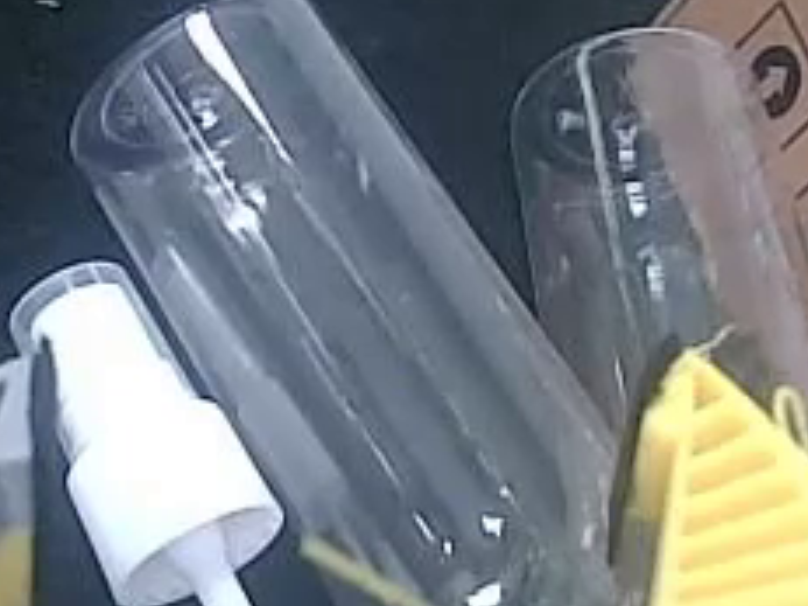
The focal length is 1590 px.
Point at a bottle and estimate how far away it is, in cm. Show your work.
Location: (362, 327)
Opposite edges: (263, 470), (519, 299)
Size in the image = √((519 - 263)² + (470 - 299)²) = 308 px
Real size ≈ 4.0 cm
Depth = focal length · real size / size in the image = 1590 · 4.0 / 308 = 20.6 cm
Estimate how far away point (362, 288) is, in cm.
20.1
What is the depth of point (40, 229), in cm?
22.8
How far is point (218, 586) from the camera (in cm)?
18.8
